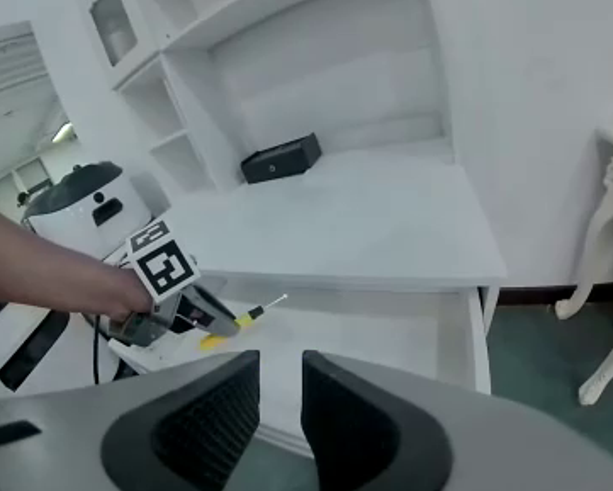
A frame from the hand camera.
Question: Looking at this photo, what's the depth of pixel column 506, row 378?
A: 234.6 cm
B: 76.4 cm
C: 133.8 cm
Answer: B: 76.4 cm

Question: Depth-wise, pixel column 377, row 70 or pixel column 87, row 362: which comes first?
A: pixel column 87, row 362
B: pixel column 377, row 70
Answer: B: pixel column 377, row 70

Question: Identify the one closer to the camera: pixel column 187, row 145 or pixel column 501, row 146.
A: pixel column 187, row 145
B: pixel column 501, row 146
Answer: B: pixel column 501, row 146

